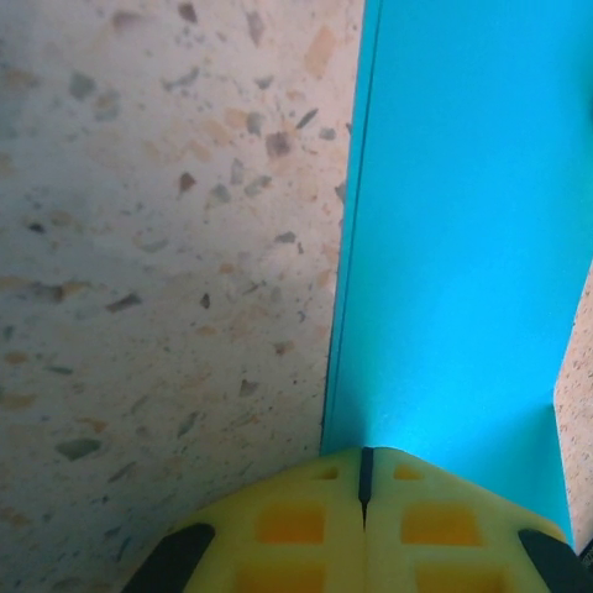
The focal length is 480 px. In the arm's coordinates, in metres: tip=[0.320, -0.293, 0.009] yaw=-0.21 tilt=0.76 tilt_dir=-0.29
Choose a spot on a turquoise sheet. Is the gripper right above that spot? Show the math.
Turquoise sheet: pixel (479, 178)
Going straight down, the gripper lands at: (357, 465)
Gap right in the picture ≈ 0.030 m
Gap up in the picture ≈ 0.051 m
Picture right, in the arm's axes = (cos(yaw), sin(yaw)) = (cos(-0.21), sin(-0.21)) = (0.978, -0.208)
Picture up, in the arm's axes = (-sin(yaw), cos(yaw)) = (0.208, 0.978)
Move = gap right × picture right + gap up × picture up = 0.030 × (0.978, -0.208) + 0.051 × (0.208, 0.978) = (0.040, 0.044) m
Target = tip + move = (0.320, -0.293) + (0.040, 0.044) = (0.360, -0.249) m
Distance to move = √(0.040² + 0.044²) = 0.059 m
Lined up (within 0.02 m)? 0.059 ≥ 0.02, so no
